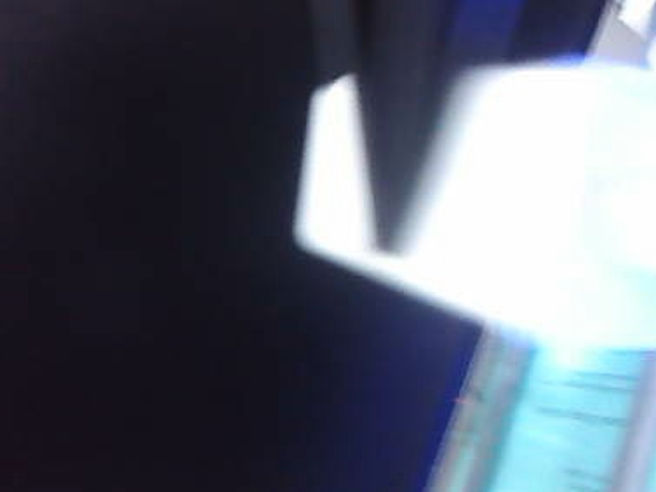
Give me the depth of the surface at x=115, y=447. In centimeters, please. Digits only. 34.1
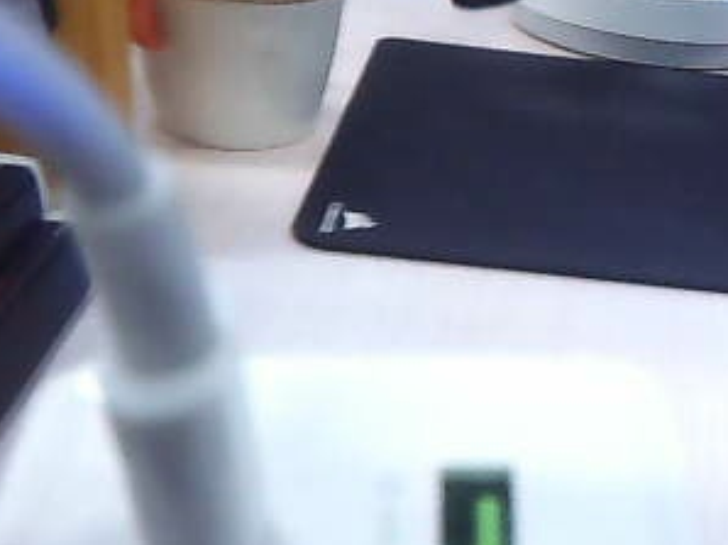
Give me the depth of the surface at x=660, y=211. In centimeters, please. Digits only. 49.0
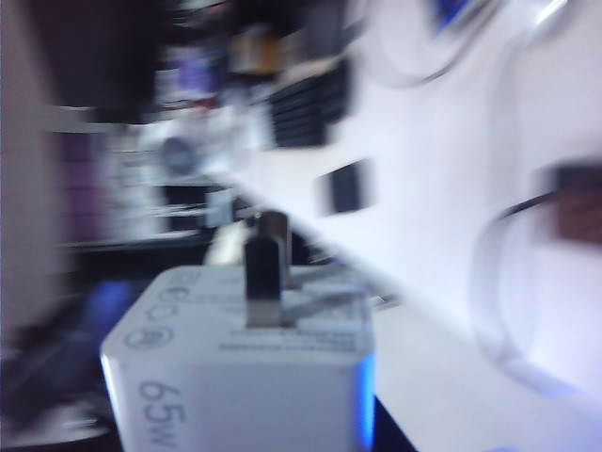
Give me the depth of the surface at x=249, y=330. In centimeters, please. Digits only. 7.7
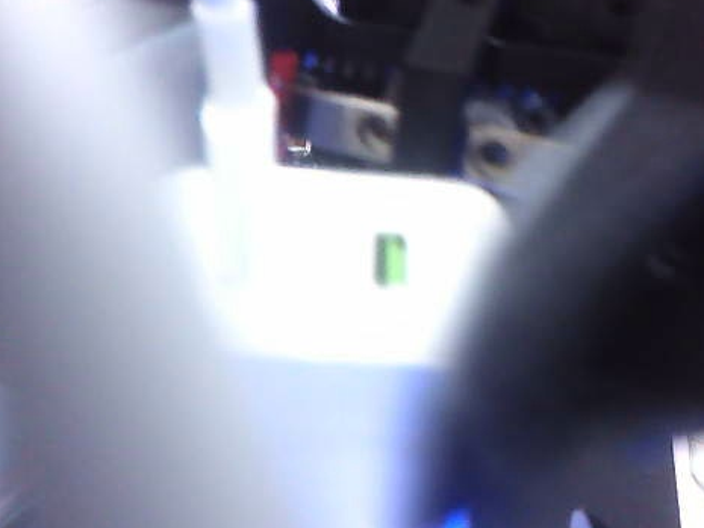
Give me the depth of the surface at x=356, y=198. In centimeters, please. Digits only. 8.5
